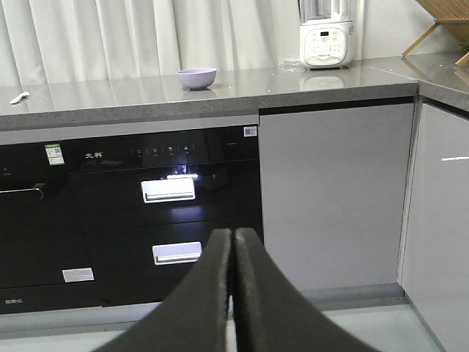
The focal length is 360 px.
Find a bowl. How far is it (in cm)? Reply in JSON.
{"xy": [194, 78], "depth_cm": 114.4}
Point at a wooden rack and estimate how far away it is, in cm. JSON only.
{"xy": [450, 14], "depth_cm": 134.1}
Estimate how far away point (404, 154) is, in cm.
112.2
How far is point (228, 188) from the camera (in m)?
1.158
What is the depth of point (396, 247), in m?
1.253
